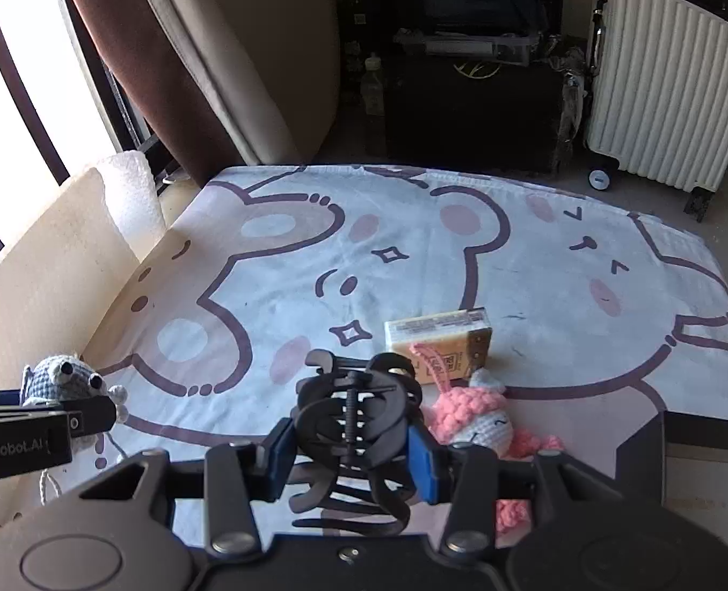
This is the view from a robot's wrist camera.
Is pixel column 529, row 233 more than 20 centimeters from where the picture was taken? Yes or no?
yes
distance camera pixel column 227, row 109
From the lens, pixel column 227, row 109 is about 45.7 centimeters away.
What's the depth of pixel column 248, row 85 in this frame?
Along the camera's viewing axis, pixel column 248, row 85 is 44.1 centimeters out.
Which has the larger depth value, pixel column 235, row 137 or pixel column 351, row 287?
Of pixel column 235, row 137 and pixel column 351, row 287, the camera is farther from pixel column 235, row 137.
Compute the depth of pixel column 241, row 73 in camera coordinates.
Pixel column 241, row 73 appears at a camera distance of 42.2 centimeters.
Roughly how far is pixel column 248, row 85 from pixel column 284, row 389 in the actual scene?
The distance separating pixel column 248, row 85 and pixel column 284, row 389 is roughly 37.4 centimeters.
